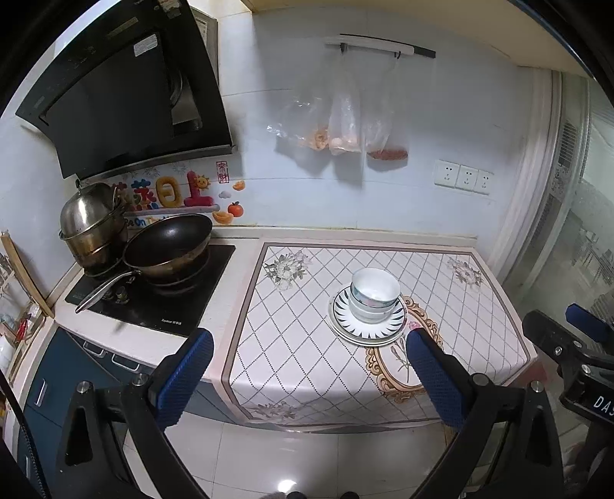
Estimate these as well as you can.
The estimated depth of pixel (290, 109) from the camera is 20.9in.
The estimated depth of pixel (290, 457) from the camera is 32.3in.
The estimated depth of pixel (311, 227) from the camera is 33.2in.
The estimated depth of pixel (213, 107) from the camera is 19.0in.
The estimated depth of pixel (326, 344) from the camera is 20.4in.
